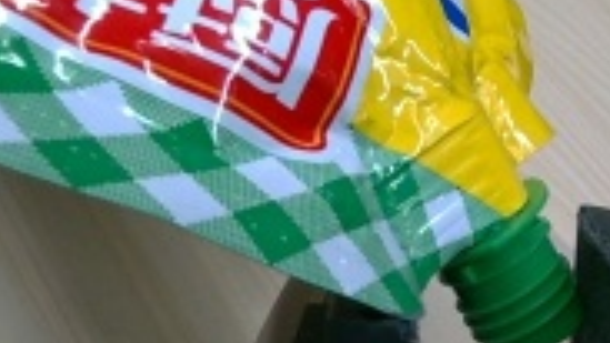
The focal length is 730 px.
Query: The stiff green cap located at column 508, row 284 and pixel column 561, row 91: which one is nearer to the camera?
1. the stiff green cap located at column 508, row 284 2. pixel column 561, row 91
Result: 1
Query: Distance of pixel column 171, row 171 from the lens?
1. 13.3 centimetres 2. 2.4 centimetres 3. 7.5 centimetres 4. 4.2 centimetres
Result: 3
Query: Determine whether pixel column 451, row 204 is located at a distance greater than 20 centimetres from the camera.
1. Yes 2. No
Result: 2
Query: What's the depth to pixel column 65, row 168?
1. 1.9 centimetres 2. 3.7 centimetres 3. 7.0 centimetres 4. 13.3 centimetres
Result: 3
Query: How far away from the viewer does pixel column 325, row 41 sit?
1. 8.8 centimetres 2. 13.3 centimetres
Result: 1
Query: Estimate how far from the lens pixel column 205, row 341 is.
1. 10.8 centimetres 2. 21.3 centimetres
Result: 2
